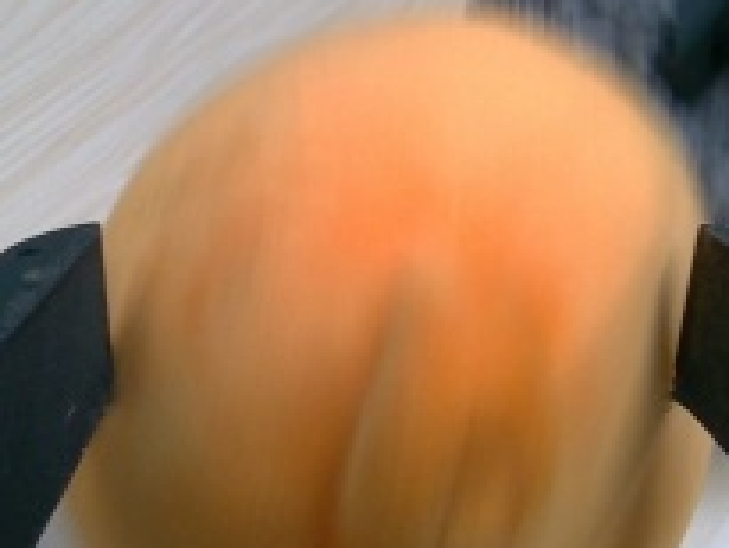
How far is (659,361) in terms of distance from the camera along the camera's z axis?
103 mm

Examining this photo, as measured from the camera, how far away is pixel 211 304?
3.75 inches

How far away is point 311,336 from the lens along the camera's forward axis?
10.4cm

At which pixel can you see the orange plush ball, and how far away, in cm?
(400, 339), 10.3 cm

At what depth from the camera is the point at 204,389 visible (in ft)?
0.30

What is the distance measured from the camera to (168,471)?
0.10m

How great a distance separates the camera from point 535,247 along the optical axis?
4.38 inches

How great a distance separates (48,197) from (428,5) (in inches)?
7.60

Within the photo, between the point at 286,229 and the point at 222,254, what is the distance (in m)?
0.02

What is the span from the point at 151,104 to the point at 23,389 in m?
0.22

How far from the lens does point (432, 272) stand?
107mm

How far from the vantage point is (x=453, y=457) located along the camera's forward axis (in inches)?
4.01

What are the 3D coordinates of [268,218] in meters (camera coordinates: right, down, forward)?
(-0.014, -0.008, 0.111)

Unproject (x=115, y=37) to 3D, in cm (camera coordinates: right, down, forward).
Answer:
(-10.0, -9.5, 30.1)

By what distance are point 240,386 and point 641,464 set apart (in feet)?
0.17
